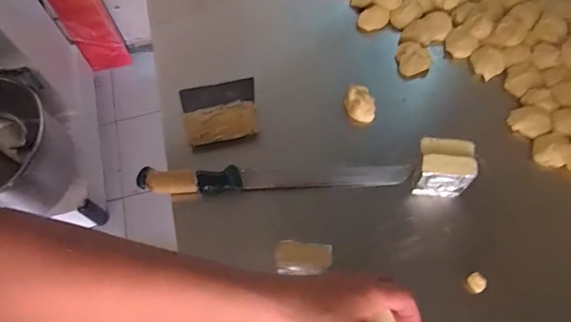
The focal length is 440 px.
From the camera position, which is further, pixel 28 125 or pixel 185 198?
pixel 28 125

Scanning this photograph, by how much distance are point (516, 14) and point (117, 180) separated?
1.312 metres

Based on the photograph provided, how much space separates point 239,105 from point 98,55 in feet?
4.012

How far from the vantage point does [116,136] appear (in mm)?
1599

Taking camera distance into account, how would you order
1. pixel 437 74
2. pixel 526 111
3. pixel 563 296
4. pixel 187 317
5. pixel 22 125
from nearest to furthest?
pixel 187 317 < pixel 563 296 < pixel 526 111 < pixel 437 74 < pixel 22 125

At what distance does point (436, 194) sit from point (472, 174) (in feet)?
0.197

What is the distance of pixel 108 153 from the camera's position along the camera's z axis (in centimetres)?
157.7

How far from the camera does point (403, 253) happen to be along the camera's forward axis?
52.6 cm

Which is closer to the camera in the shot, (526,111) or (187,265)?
(187,265)

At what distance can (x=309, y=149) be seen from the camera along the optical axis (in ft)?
1.974

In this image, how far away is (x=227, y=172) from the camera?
55.2 cm

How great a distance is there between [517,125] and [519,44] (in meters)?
0.122

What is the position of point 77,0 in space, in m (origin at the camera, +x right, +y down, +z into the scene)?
(-0.666, -0.513, 1.421)

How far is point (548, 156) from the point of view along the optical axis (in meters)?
0.551

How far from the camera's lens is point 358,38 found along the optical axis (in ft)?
2.175

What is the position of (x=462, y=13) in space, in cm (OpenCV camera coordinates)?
(25.6, -21.4, 64.3)

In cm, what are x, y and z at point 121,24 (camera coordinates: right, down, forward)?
(-58.7, -48.7, 158.8)

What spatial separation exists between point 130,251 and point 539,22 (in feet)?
1.958

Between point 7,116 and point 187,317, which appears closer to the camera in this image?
point 187,317

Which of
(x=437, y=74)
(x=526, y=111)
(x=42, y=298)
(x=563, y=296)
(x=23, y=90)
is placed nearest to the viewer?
(x=42, y=298)

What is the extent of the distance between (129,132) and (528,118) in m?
1.343

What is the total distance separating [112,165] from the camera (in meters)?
1.559

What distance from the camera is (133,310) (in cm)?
33.6
